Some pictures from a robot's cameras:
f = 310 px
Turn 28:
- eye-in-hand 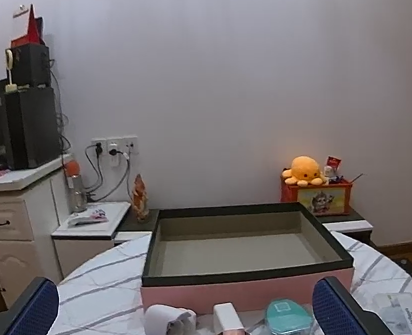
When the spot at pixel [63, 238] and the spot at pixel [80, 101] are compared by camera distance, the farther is the spot at pixel [80, 101].
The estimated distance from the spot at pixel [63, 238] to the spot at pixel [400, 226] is 1.96 metres.
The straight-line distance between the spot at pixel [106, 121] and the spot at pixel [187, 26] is 0.64 metres.
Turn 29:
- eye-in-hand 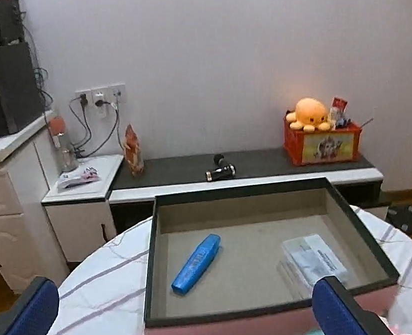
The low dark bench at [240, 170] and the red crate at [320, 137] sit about 0.39 metres from each other.
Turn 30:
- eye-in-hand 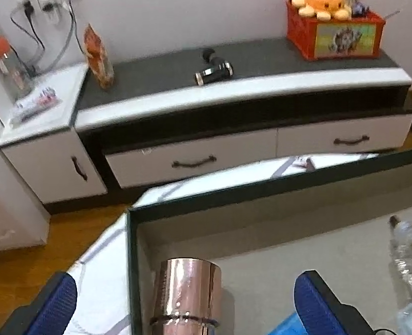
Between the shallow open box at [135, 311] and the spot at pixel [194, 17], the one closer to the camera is the shallow open box at [135, 311].
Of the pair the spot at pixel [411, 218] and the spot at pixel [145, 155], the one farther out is the spot at pixel [145, 155].
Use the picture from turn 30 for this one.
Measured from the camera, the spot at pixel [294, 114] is 1.02 metres away.
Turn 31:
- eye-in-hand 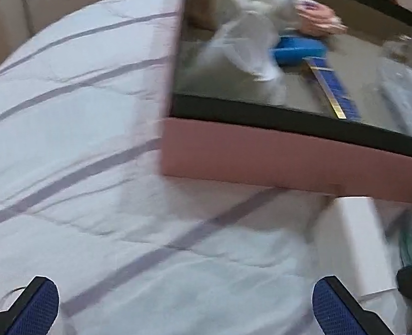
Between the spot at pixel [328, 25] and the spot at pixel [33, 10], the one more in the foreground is the spot at pixel [328, 25].
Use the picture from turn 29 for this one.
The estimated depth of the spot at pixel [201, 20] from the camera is 1.26 metres.
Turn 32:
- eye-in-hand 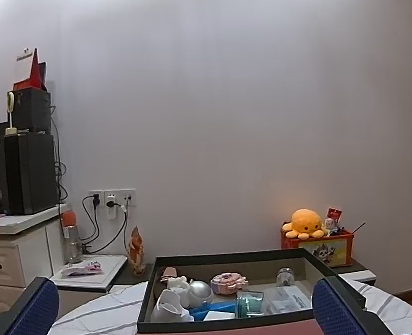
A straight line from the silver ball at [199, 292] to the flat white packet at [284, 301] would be 0.12 metres long.
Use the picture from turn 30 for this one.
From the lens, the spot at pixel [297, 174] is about 0.22 metres away.
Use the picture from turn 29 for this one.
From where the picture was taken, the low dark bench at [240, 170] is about 1.33 metres away.
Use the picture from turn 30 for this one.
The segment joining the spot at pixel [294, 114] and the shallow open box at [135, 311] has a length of 0.96 metres.
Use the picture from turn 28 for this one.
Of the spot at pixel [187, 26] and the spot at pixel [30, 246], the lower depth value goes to the spot at pixel [30, 246].
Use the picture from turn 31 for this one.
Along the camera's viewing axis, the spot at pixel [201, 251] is 0.15 metres out.
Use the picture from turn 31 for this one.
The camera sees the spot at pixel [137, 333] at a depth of 0.12 metres.
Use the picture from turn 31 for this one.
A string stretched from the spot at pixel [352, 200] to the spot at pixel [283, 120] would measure 0.05 metres.
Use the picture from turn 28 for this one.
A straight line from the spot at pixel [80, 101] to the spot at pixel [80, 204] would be 0.55 metres long.
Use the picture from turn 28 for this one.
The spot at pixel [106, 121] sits 1.53 metres from the camera.
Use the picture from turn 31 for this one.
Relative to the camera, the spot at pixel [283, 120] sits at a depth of 0.13 metres.
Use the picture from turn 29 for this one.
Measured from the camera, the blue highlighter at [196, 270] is 0.38 metres away.
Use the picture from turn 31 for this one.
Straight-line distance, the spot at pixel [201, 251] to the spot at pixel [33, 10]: 1.13 metres.
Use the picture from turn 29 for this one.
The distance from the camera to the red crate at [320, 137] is 1.29 metres.
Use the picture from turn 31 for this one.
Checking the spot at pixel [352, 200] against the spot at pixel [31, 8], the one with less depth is the spot at pixel [352, 200].
